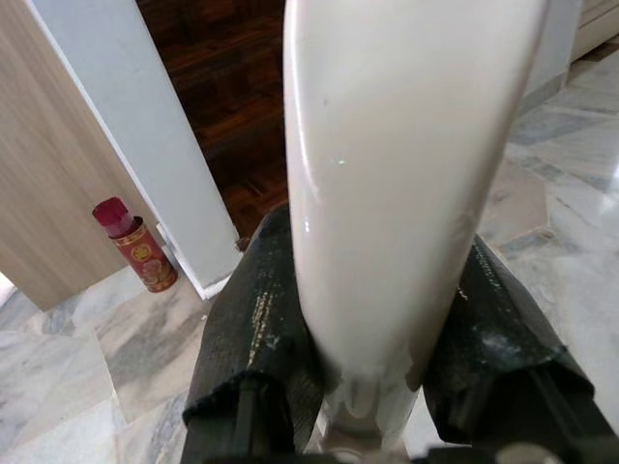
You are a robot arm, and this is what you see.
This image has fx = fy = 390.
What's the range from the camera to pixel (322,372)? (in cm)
6.4
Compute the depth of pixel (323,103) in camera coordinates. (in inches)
2.6
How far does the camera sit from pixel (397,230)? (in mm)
69
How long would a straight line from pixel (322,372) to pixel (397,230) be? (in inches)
1.1
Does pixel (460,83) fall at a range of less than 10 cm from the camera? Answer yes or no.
yes
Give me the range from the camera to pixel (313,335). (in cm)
6.2
